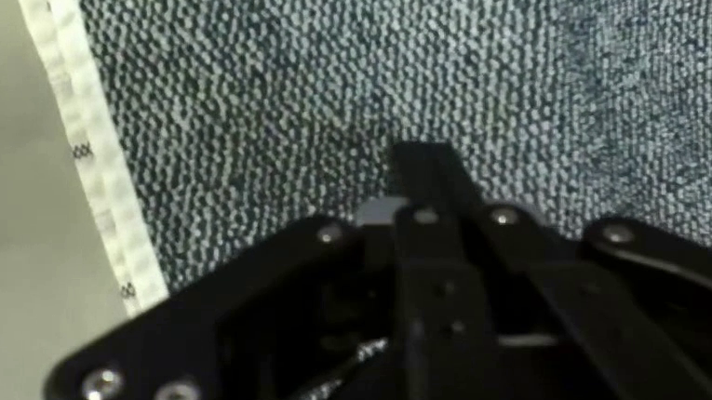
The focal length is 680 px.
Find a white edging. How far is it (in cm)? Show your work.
Location: (60, 52)
Edge pixels: (35, 48), (85, 31)
Size in the image = √((85 − 35)² + (48 − 31)²) = 53 px
Actual size ≈ 1.5 cm
Distance from the camera = focal length × actual size ÷ size in the image = 680 × 1.5 ÷ 53 = 19.2 cm
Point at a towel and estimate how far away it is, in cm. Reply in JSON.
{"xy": [314, 6], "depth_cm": 19.2}
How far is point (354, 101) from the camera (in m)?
0.191
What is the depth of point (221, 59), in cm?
18.7
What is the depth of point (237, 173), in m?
0.187
